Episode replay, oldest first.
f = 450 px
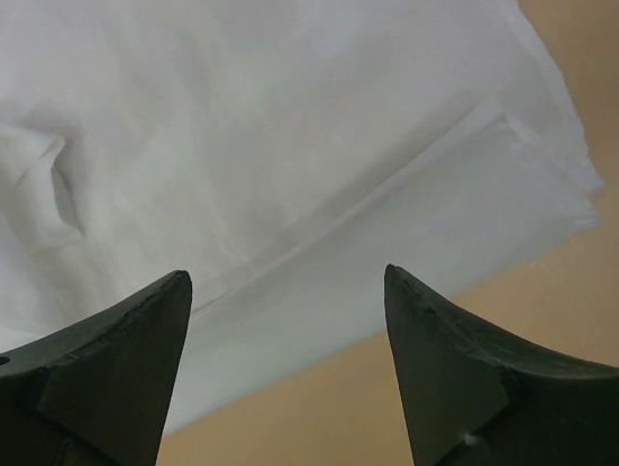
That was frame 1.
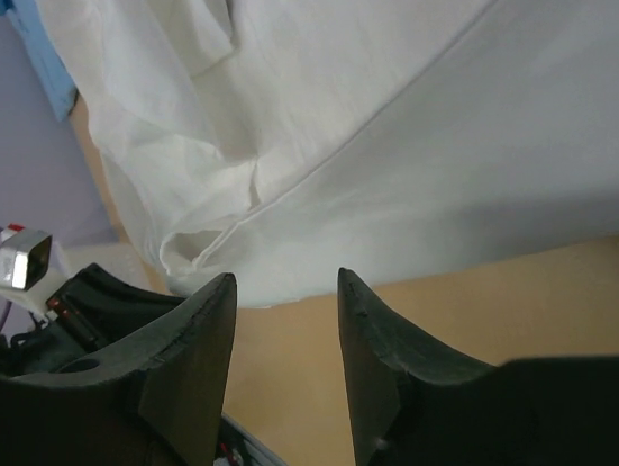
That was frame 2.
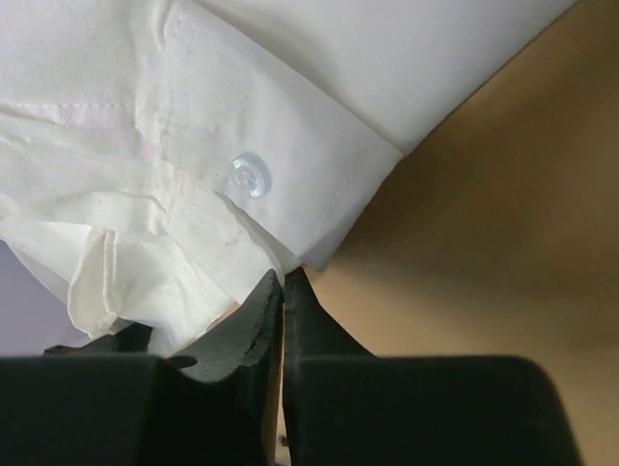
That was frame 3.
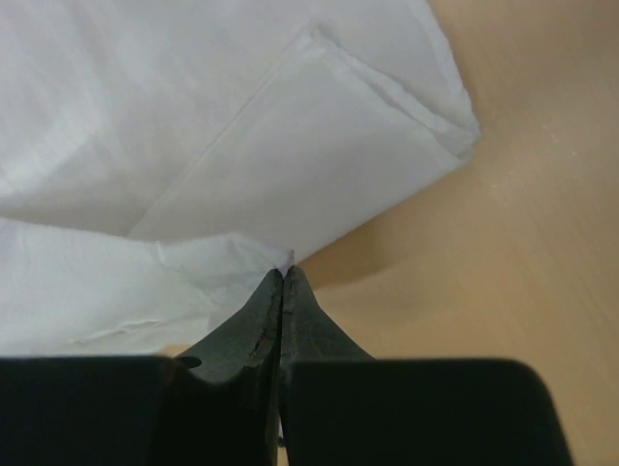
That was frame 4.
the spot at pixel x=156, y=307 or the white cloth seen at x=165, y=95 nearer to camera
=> The white cloth seen at x=165, y=95
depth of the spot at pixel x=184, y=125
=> 24.3 centimetres
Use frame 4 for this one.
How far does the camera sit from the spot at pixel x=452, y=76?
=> 20.9 centimetres
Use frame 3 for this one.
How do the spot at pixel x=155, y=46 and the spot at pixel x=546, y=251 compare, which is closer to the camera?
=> The spot at pixel x=546, y=251
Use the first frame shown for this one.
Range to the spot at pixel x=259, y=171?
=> 24.7 centimetres
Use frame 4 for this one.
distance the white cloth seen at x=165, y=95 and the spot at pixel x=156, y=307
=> 13.2 centimetres
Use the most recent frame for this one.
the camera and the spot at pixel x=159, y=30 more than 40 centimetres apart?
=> No
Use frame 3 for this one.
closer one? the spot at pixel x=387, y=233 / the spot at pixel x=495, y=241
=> The spot at pixel x=495, y=241
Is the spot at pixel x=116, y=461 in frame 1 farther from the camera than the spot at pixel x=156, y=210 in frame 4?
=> No
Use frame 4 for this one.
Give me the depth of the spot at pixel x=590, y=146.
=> 21.4 centimetres
